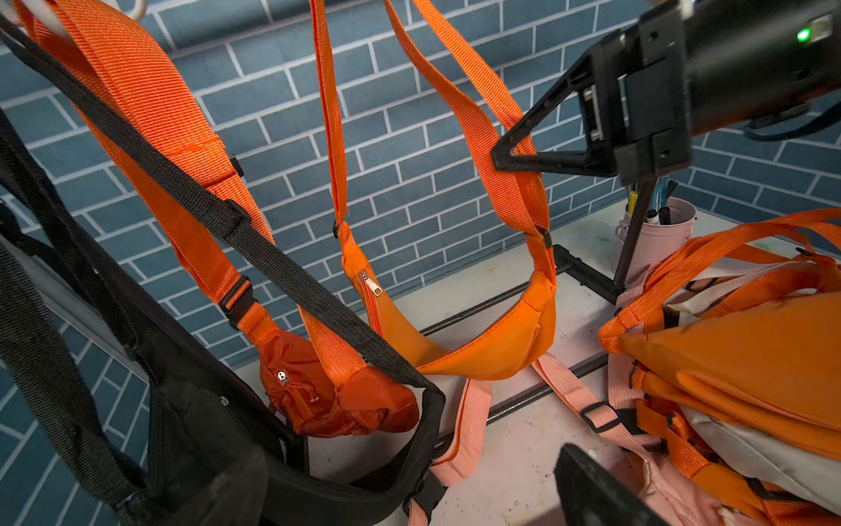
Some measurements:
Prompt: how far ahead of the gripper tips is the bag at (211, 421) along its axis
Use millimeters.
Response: around 124 mm

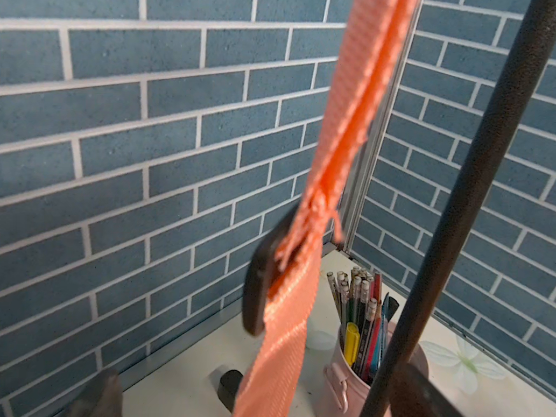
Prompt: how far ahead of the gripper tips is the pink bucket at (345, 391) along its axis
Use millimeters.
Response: around 158 mm

